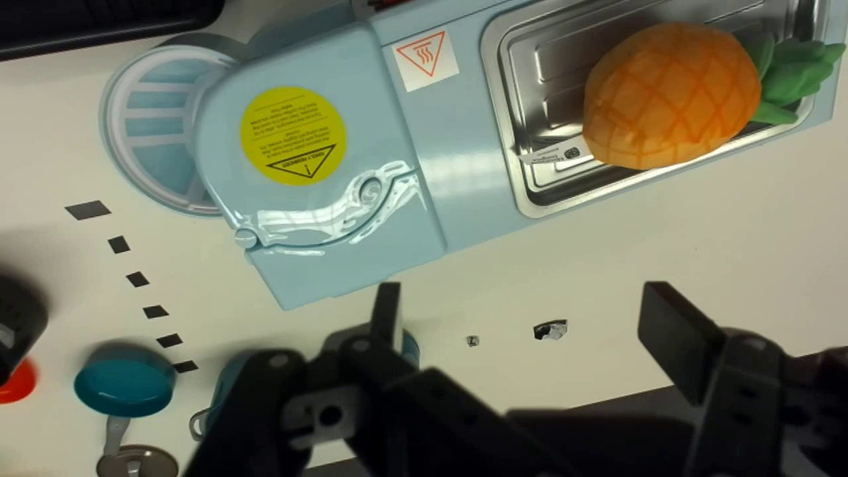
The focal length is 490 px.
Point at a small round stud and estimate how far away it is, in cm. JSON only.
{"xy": [246, 238], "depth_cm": 34.1}
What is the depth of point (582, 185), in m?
0.370
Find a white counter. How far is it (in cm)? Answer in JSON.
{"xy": [583, 264], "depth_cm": 66.3}
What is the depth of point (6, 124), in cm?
46.8
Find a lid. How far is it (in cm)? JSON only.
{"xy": [364, 119], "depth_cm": 30.8}
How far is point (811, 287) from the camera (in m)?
0.765
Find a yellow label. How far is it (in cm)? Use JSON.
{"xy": [293, 136], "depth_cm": 30.7}
